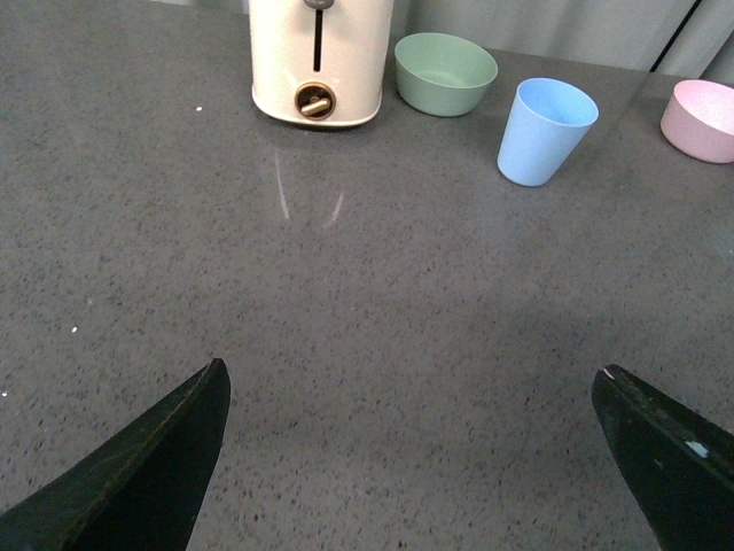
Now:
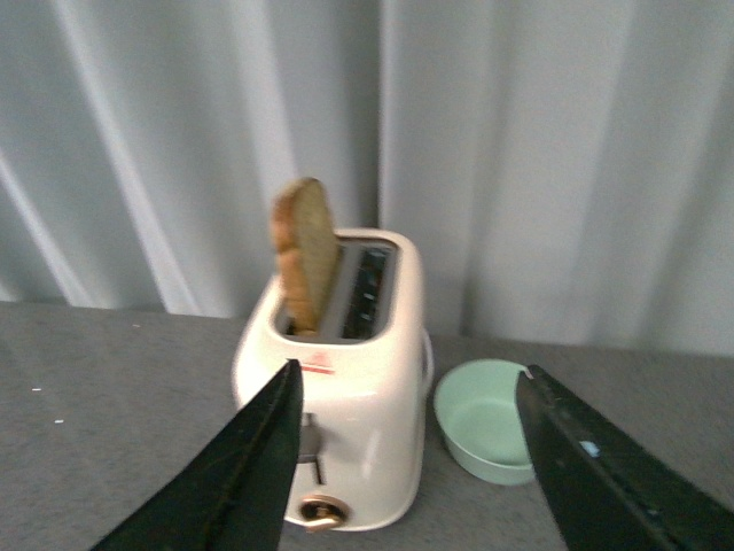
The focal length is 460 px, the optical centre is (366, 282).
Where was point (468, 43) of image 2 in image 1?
out of view
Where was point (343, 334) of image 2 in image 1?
out of view
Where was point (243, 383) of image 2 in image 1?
out of view
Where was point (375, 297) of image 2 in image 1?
out of view
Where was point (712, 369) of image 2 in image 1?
[595, 71]
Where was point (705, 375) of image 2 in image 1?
[590, 74]
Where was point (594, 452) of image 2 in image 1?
on the gripper
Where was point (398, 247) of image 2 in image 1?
out of view
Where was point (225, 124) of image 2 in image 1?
out of view
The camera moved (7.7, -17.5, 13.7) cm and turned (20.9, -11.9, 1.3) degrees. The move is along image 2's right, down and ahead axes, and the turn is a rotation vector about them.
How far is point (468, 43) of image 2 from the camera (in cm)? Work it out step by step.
Match in image 1: out of view, so can't triangulate
Estimated depth ≈ 38.5 cm
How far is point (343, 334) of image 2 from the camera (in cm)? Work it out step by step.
Match in image 1: out of view, so can't triangulate
Estimated depth ≈ 33.4 cm
